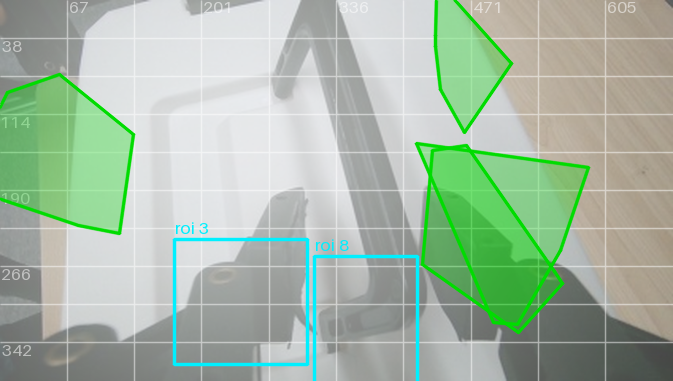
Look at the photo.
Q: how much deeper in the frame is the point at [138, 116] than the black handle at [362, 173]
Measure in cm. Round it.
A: Approx. 6 centimetres
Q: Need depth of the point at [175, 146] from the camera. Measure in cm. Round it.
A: Approx. 14 centimetres
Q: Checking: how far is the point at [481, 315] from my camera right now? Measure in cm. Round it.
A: Approx. 7 centimetres
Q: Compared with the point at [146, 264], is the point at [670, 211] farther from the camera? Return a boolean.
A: True
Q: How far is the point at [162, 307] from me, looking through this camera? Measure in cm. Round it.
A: Approx. 12 centimetres
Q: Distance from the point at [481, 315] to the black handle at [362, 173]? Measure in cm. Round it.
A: Approx. 4 centimetres
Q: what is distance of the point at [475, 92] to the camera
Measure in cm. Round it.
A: Approx. 13 centimetres
